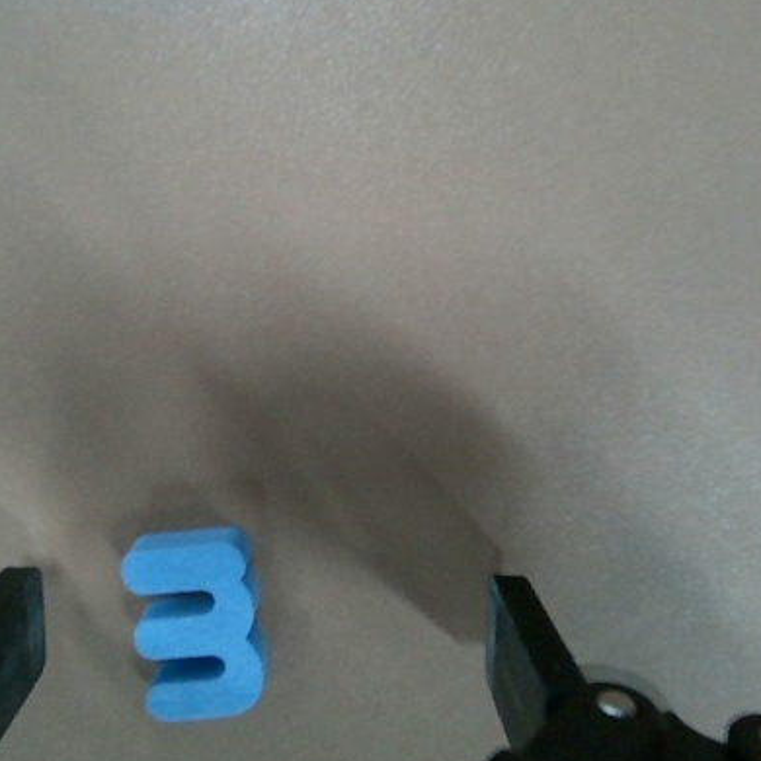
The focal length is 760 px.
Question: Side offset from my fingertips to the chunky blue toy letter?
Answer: Left 1.1cm.

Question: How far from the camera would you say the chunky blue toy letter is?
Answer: 14.5cm.

